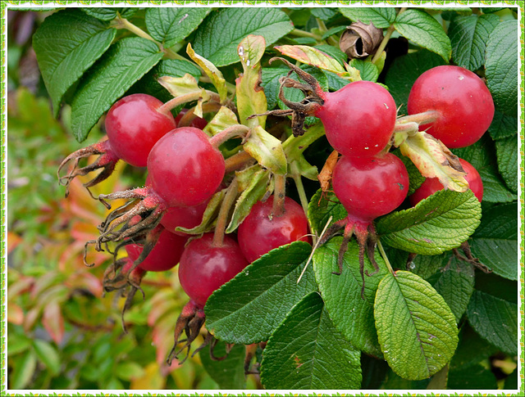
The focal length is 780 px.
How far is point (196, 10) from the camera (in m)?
0.26
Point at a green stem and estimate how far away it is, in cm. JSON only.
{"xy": [225, 213], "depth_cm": 23.3}
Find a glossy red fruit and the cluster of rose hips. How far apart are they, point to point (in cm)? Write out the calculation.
Glossy red fruit: at (453, 105), depth ≈ 22.3 cm
Cluster of rose hips: at (266, 220), depth ≈ 22.7 cm
Gap across the image ≈ 6.3 cm
Depth gap = 22.7 - 22.3 = 0.4 cm
Straight-line distance = sqrt(gap across the image^2 + depth gap^2) = sqrt(6.3^2 + 0.4^2) = 6.3 cm
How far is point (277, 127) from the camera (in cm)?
24.7
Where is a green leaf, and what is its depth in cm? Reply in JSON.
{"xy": [349, 293], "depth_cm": 22.2}
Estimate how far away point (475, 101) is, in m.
0.22
